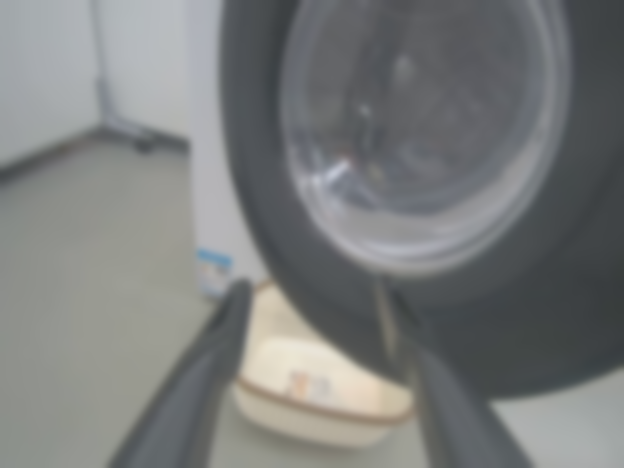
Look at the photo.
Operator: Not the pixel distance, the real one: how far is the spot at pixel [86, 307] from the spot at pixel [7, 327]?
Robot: 12.0 cm
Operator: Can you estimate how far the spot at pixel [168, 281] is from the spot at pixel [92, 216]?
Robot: 31.1 cm
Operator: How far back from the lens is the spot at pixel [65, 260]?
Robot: 67.1 cm
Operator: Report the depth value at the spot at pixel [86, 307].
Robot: 59.0 cm
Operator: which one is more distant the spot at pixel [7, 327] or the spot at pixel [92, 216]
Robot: The spot at pixel [92, 216]
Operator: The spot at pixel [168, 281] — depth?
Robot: 67.5 cm
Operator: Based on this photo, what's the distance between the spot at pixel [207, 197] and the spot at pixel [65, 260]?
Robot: 40.6 cm
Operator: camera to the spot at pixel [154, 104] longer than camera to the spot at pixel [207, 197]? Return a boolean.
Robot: True
